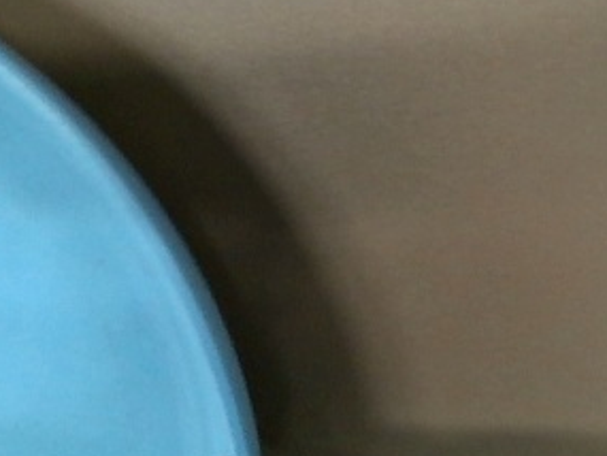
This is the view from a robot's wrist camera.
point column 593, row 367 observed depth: 13.8 centimetres
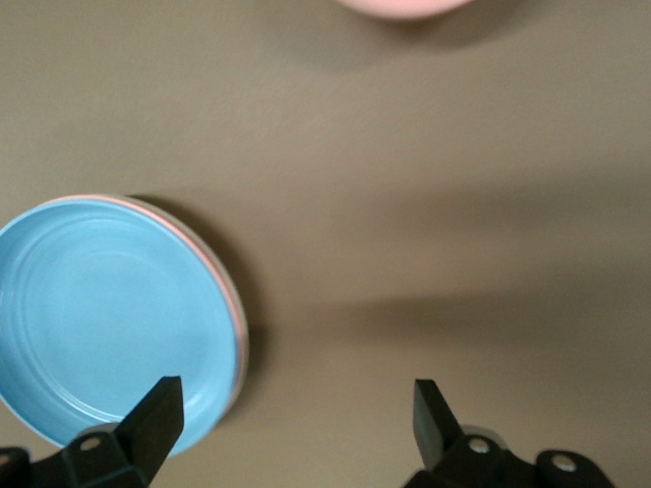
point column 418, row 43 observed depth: 23.6 centimetres
